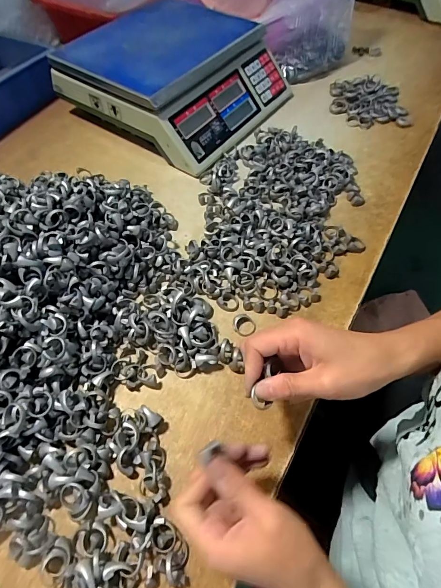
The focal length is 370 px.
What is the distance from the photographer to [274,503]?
24.8 cm

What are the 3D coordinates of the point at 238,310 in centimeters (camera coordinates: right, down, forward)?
(2.0, 1.9, 42.4)

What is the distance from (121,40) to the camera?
21.49 inches

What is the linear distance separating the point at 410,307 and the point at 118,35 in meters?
1.06

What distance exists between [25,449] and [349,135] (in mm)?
619

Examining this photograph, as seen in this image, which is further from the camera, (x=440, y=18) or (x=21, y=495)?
(x=440, y=18)

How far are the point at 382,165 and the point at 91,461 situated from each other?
551 millimetres

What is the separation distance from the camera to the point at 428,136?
610 mm

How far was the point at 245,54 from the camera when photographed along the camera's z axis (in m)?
0.60

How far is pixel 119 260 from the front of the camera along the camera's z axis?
41.0 centimetres

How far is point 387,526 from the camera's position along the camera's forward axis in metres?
0.33

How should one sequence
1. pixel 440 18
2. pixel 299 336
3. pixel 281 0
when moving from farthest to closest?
pixel 440 18 → pixel 281 0 → pixel 299 336

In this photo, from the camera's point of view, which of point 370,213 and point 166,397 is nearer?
point 166,397

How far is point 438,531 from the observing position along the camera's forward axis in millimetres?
196

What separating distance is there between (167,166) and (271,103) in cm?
23.3

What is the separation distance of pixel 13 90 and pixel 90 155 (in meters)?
0.15

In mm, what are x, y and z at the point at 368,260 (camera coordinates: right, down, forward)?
(184, -42, 462)

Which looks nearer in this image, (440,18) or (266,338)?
(266,338)

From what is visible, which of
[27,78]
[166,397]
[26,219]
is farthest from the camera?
[27,78]

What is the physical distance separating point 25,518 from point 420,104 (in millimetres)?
809

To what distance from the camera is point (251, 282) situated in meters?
0.42

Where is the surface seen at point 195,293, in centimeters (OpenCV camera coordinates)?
(-2.9, -0.1, 43.7)

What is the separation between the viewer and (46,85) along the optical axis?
23.61 inches
